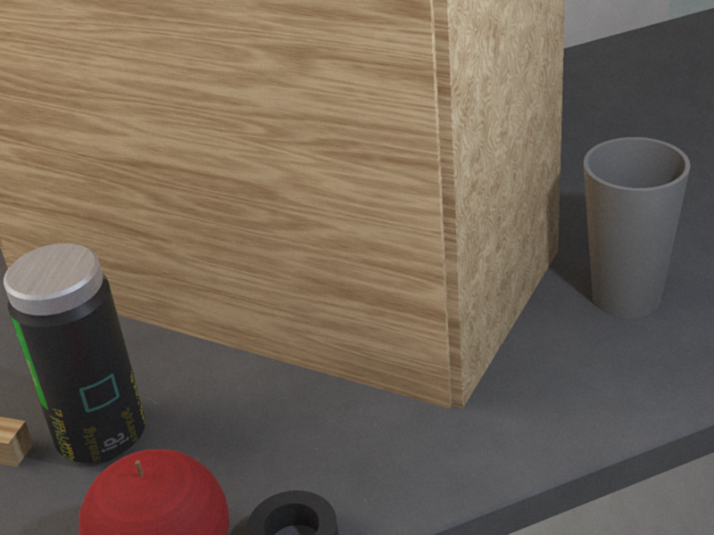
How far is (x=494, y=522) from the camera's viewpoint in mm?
662

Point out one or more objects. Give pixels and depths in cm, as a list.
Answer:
- jar (75, 351): 65.4 cm
- cup (632, 220): 72.8 cm

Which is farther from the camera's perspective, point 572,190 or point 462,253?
point 572,190

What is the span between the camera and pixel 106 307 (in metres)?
0.66

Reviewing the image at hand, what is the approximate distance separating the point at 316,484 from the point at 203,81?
0.837ft

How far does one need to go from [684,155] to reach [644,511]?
0.81m

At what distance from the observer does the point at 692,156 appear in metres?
0.95

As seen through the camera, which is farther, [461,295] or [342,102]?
[461,295]

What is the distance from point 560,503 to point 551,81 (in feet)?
0.92

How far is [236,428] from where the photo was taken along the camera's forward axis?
0.73 meters

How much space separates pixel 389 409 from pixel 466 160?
0.19 meters

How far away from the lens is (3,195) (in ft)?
2.69

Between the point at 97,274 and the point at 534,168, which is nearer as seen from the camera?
the point at 97,274

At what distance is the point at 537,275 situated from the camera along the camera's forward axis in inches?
32.28

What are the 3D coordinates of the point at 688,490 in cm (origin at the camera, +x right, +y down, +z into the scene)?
(43.6, 29.4, 145.6)

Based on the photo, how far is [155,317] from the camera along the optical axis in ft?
2.69

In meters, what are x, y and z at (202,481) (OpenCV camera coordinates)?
(-0.084, 0.117, 0.604)

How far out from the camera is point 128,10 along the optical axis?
2.164 feet
